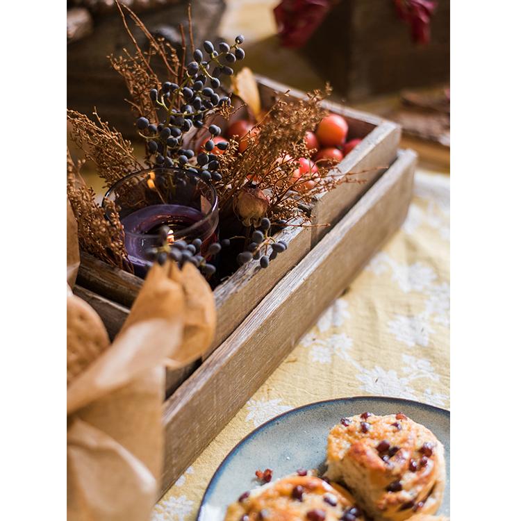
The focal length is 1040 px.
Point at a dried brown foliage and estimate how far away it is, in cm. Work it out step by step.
Position in the image: (280, 160)
Opposite edges: (226, 207), (327, 86)
Span in the image = sqrt((327 - 226)^2 + (207 - 86)^2) = 158 px
Real span ≈ 12.2 cm
Depth = focal length * real span / span in the image = 1040 * 12.2 / 158 = 80.3 cm
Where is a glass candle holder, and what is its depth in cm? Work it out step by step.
Position in the image: (163, 210)
Opposite edges: (103, 205), (216, 204)
Span in the image = sqrt((216 - 103)^2 + (205 - 204)^2) = 113 px
Real span ≈ 8.9 cm
Depth = focal length * real span / span in the image = 1040 * 8.9 / 113 = 81.9 cm
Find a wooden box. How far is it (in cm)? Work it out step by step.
Position in the image: (274, 317)
Opposite edges: (163, 490), (416, 156)
Span in the image = sqrt((416 - 163)^2 + (490 - 156)^2) = 419 px
Real span ≈ 33.5 cm
Depth = focal length * real span / span in the image = 1040 * 33.5 / 419 = 83.2 cm
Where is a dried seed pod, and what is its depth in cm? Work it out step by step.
Position in the image: (251, 205)
Opposite edges: (251, 186), (251, 224)
Span in the image = 224 - 186 = 38 px
Real span ≈ 2.9 cm
Depth = focal length * real span / span in the image = 1040 * 2.9 / 38 = 79.4 cm
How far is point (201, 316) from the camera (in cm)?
70.3
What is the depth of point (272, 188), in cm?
80.9
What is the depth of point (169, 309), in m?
0.69
